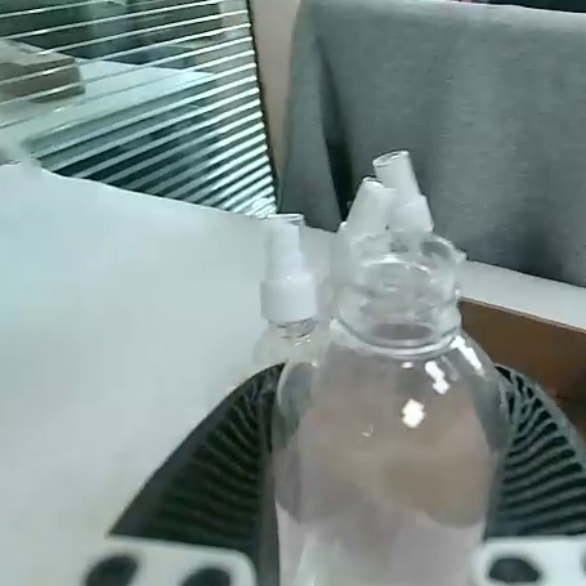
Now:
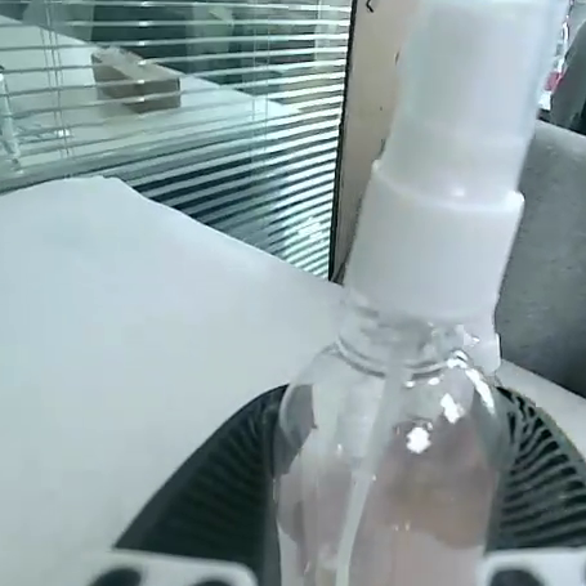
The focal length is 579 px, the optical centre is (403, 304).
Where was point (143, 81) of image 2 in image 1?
[45, 73]
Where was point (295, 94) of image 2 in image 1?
[209, 65]
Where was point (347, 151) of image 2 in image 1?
[274, 112]
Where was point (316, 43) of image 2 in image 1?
[220, 7]
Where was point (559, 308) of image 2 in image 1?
[498, 192]
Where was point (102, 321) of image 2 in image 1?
[33, 301]
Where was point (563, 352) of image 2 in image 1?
[512, 238]
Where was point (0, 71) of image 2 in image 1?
out of view
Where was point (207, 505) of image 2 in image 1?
on the gripper
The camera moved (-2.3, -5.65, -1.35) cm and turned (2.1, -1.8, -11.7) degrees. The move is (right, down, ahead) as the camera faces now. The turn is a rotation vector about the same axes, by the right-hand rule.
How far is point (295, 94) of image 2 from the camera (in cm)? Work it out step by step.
In image 1: (209, 65)
Lens distortion: small
Without the rotation = (209, 65) rotated by (-2.1, 1.8, 11.7) degrees = (281, 60)
Disparity in y = 60 - 94 = -34 px
Pixels from centre = 60 - 304 = -244 px
Depth = (focal length · move down - pixels from centre · move ahead) / disparity = (579 · (-5.65) - (-244) · (-1.35)) / (-34) = (-3271.35 - 329.4) / (-34) = -3600.75 / (-34) = 105.9 cm
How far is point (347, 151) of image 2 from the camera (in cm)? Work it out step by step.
In image 1: (274, 112)
Lens distortion: small
Without the rotation = (274, 112) rotated by (-2.1, 1.8, 11.7) degrees = (333, 116)
Disparity in y = 116 - 151 = -35 px
Pixels from centre = 116 - 304 = -188 px
Depth = (focal length · move down - pixels from centre · move ahead) / disparity = (579 · (-5.65) - (-188) · (-1.35)) / (-35) = (-3271.35 - 253.8) / (-35) = -3525.15 / (-35) = 100.7 cm
